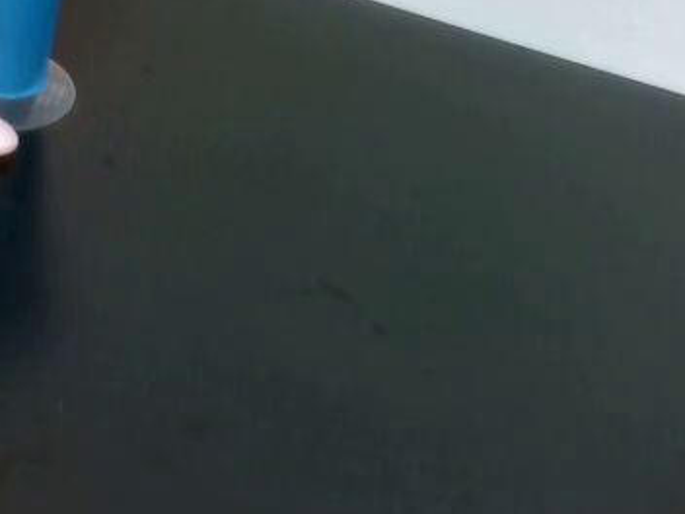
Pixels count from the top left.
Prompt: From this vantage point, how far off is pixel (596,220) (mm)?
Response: Roughly 499 mm

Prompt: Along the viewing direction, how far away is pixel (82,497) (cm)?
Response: Roughly 34.3 cm

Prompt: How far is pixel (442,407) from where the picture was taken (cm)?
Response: Roughly 40.1 cm

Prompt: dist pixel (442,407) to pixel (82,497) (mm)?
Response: Roughly 123 mm

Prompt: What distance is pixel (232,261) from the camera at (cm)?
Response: Roughly 42.8 cm

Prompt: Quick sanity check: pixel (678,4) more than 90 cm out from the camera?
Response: No

